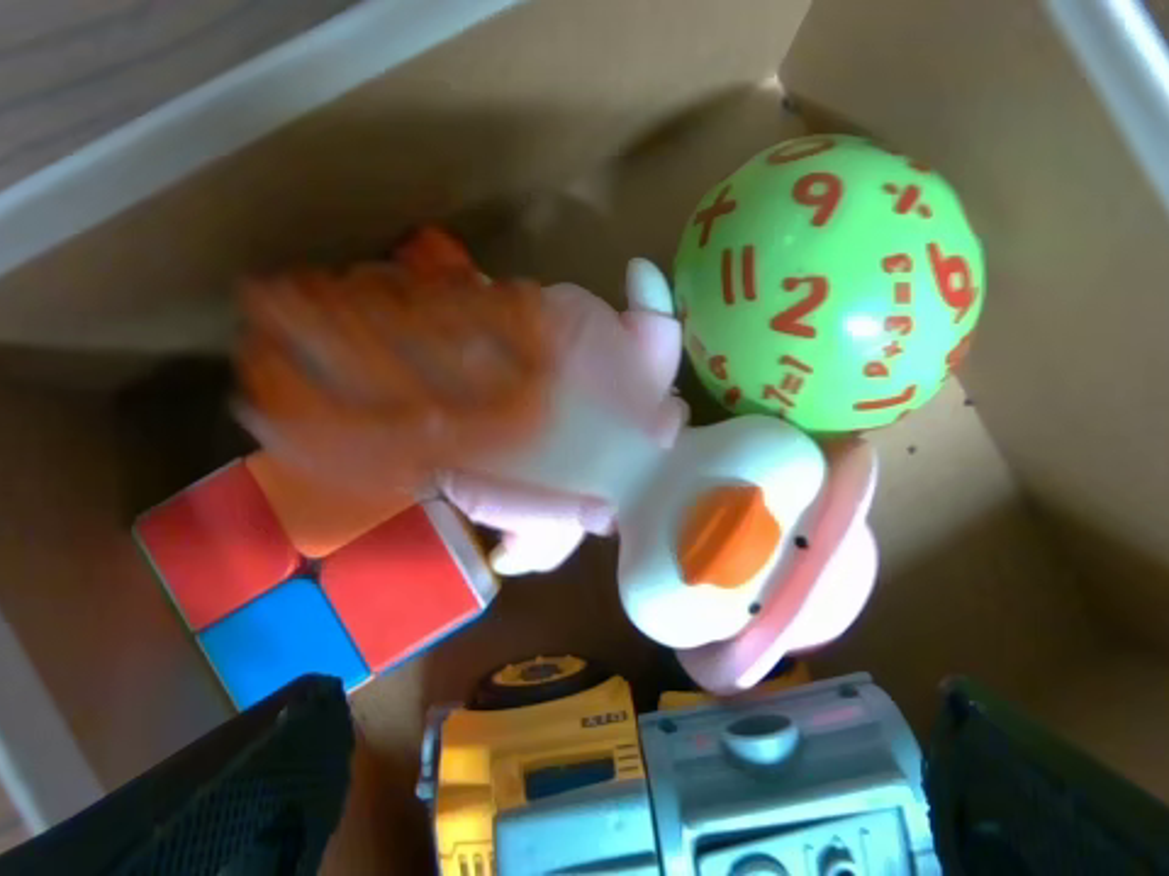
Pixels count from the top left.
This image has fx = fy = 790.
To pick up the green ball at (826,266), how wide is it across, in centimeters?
about 5.8 cm
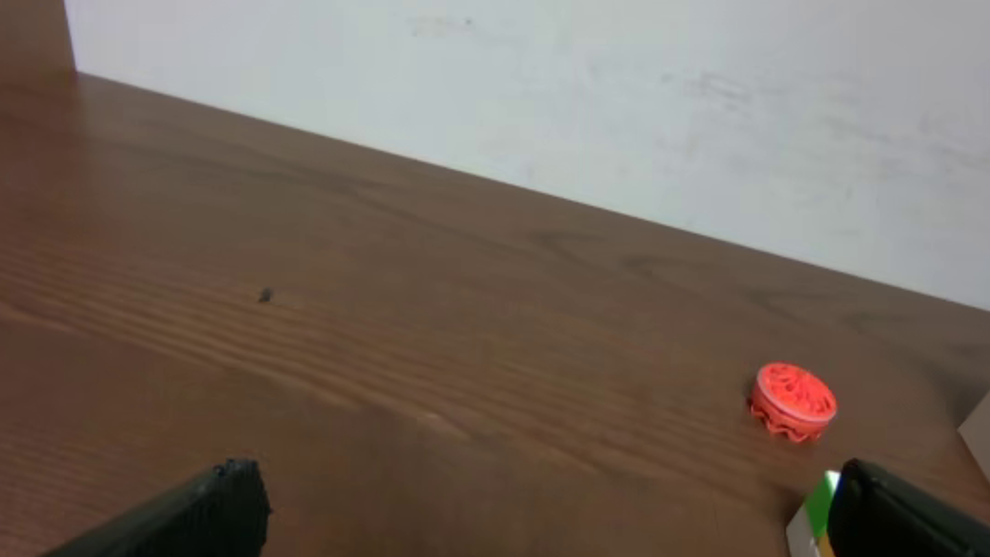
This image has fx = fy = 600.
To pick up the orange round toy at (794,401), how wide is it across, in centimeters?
about 5.0 cm
